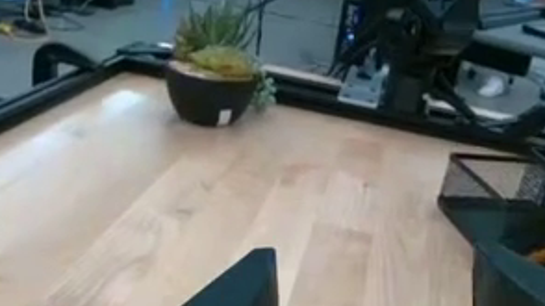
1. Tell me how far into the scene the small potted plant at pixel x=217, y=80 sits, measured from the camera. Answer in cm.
The depth is 61.7 cm.
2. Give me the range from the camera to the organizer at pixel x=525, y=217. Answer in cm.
Roughly 45.1 cm from the viewpoint.
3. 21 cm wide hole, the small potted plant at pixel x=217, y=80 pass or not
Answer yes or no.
yes
